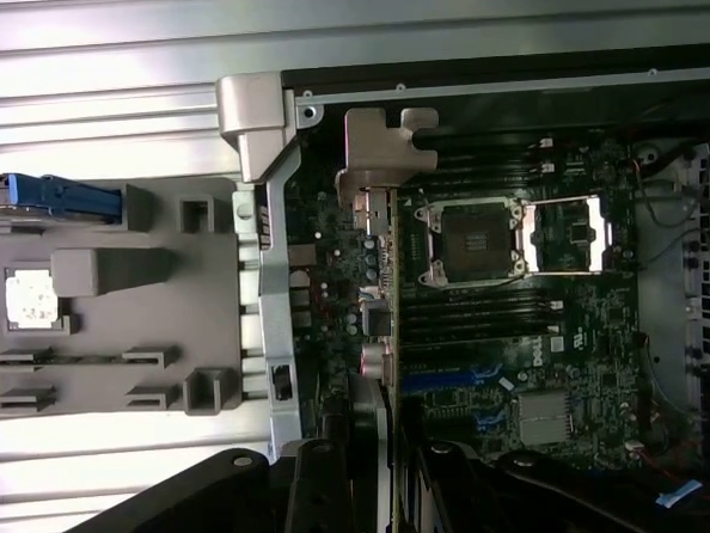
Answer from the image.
Question: Tell me how far into the scene pixel (326, 93) sits, measured from the camera.
Answer: Approx. 25.1 cm.

Question: Please compute the straight-line distance between pixel (326, 93) and the silvery bracket located at (377, 149).
Answer: Approx. 13.2 cm.

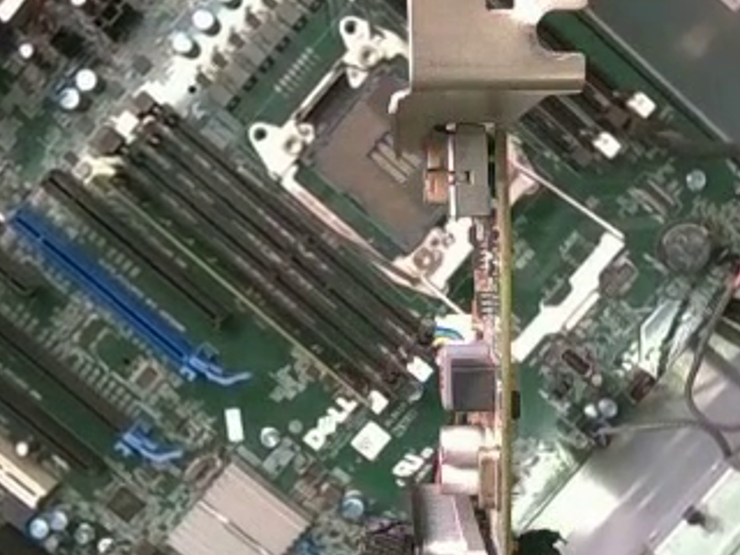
Question: Tell me how far into the scene pixel (401, 435) sits, measured from the camera.
Answer: Approx. 37.8 cm.

Question: Please compute the straight-line distance between the CPU socket located at (350, 153) and pixel (89, 102).
Answer: Approx. 10.6 cm.

